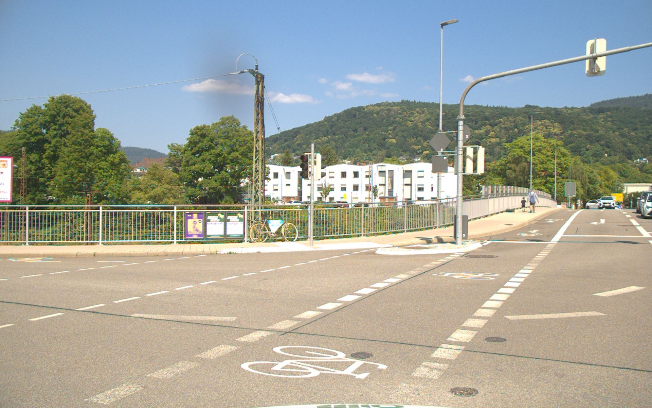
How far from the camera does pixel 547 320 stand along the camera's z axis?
6.93 m

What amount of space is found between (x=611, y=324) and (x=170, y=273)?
850 cm

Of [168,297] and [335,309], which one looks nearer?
[335,309]

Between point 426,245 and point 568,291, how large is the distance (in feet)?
27.9

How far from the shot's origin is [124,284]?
10.2 metres

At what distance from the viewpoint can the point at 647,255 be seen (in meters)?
14.6

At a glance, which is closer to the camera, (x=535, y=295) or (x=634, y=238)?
(x=535, y=295)

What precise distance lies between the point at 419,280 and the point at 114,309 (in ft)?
17.9

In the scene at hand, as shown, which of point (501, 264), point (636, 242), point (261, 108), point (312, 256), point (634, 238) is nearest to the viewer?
point (501, 264)

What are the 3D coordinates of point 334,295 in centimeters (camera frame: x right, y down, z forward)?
(5, 146, 887)

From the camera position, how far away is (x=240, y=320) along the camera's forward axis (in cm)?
717

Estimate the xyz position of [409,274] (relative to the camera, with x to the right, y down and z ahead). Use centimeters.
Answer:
(161, 145, 1130)

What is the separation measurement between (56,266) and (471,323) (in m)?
10.8

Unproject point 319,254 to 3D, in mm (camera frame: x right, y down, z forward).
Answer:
(-362, 1508, 16155)

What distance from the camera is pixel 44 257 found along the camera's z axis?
53.5 ft

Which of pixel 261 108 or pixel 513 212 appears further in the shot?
pixel 513 212

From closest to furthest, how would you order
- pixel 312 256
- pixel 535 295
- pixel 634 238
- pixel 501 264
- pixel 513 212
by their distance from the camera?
pixel 535 295, pixel 501 264, pixel 312 256, pixel 634 238, pixel 513 212

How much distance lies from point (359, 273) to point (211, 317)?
4.98 m

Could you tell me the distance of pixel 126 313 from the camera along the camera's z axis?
298 inches

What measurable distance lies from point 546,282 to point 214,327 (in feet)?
21.2

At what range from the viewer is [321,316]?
7.28m

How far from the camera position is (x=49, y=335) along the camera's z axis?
636 centimetres

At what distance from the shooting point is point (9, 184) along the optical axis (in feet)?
62.1
